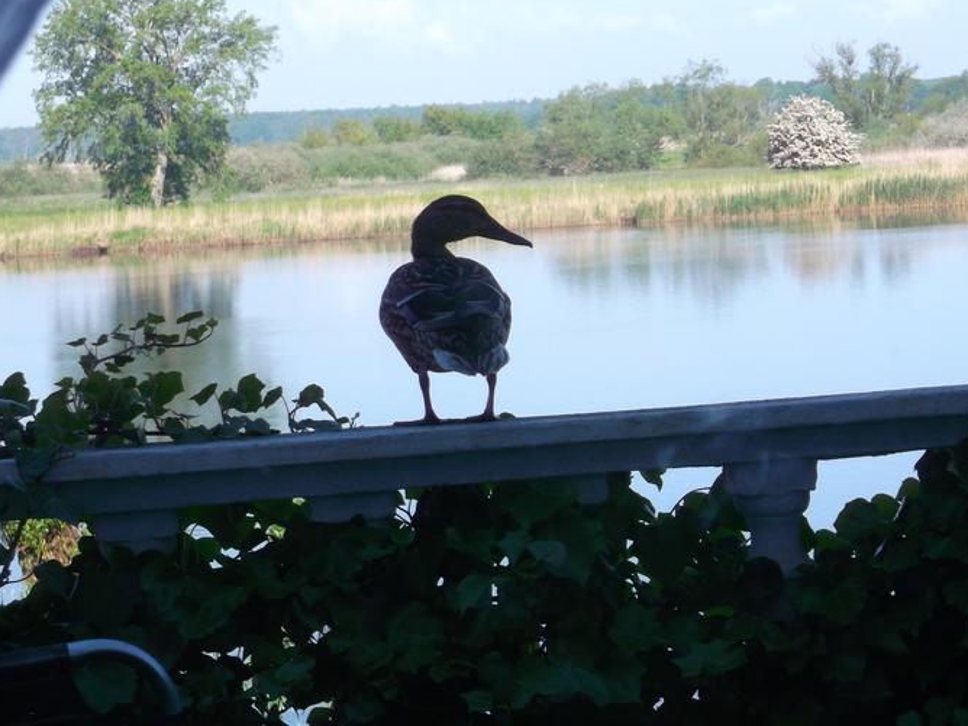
- The duck: how wide? Report lengths in meters.
- Roughly 0.20 m.
